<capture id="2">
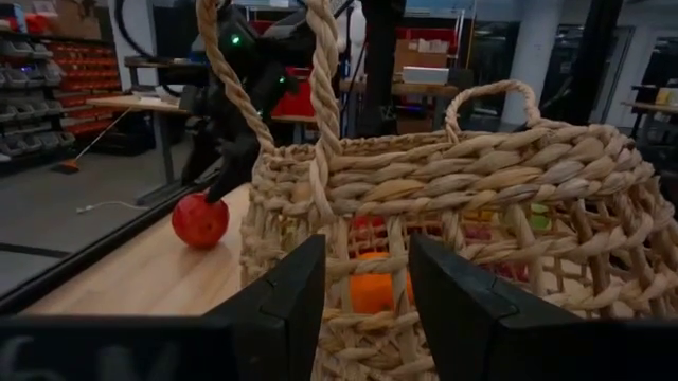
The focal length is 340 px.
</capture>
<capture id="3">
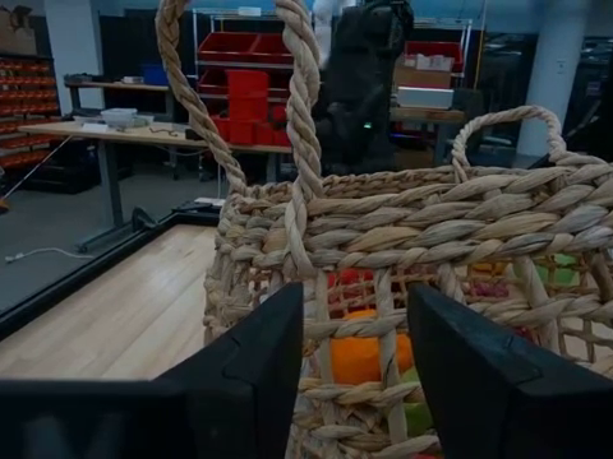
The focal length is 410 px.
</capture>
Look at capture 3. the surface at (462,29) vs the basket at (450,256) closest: the basket at (450,256)
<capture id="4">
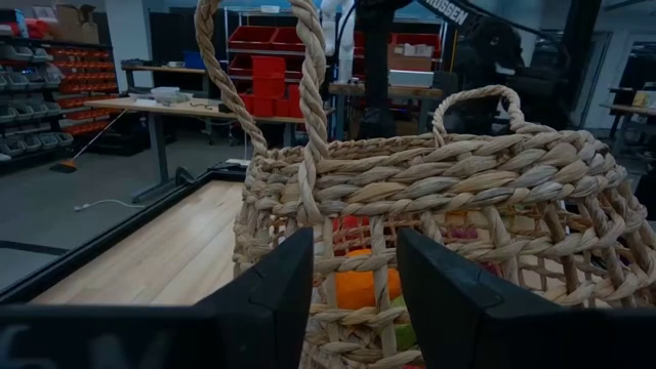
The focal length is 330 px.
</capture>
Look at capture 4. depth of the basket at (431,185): 0.15 m
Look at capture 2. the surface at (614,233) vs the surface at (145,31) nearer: the surface at (614,233)
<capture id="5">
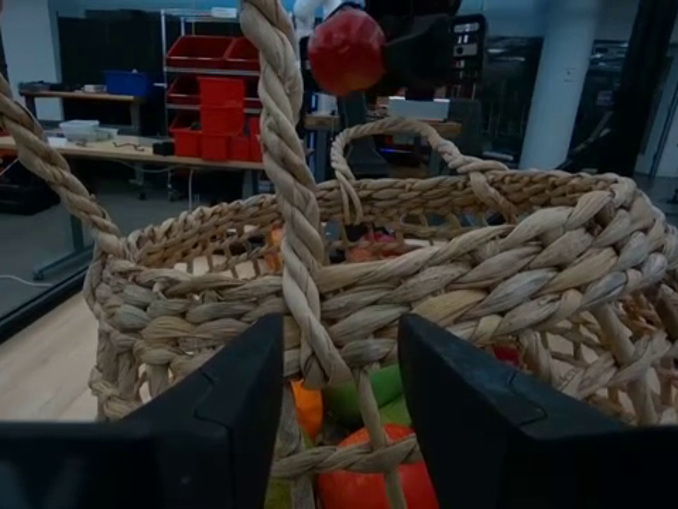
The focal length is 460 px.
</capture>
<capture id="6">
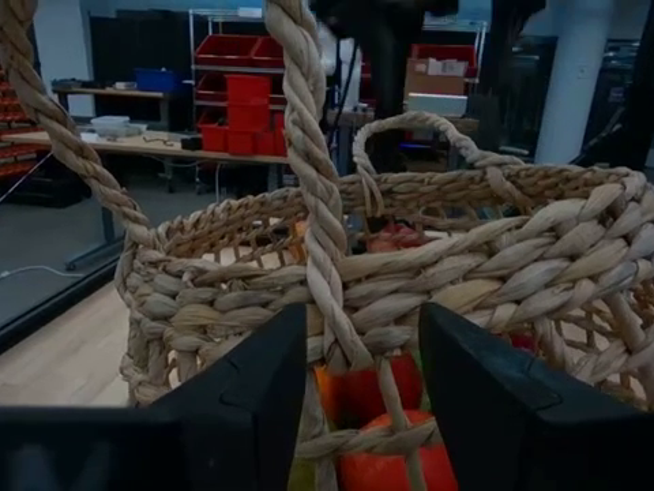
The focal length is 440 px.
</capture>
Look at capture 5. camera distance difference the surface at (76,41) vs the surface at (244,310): 4.04 m
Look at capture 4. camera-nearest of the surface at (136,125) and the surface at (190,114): the surface at (190,114)
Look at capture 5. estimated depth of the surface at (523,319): 0.13 m
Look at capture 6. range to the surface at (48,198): 3.65 m
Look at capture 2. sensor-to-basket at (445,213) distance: 0.14 m
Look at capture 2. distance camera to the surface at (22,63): 3.28 m
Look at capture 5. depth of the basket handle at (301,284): 0.12 m
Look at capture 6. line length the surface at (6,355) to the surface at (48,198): 3.82 m
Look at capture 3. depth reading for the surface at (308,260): 0.16 m
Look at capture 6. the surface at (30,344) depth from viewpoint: 0.45 m
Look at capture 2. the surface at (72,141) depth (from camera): 3.53 m
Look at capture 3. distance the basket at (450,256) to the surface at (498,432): 0.09 m
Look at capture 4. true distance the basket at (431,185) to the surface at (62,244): 2.58 m
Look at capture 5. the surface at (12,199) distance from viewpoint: 3.42 m
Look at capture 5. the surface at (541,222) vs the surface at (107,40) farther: the surface at (107,40)
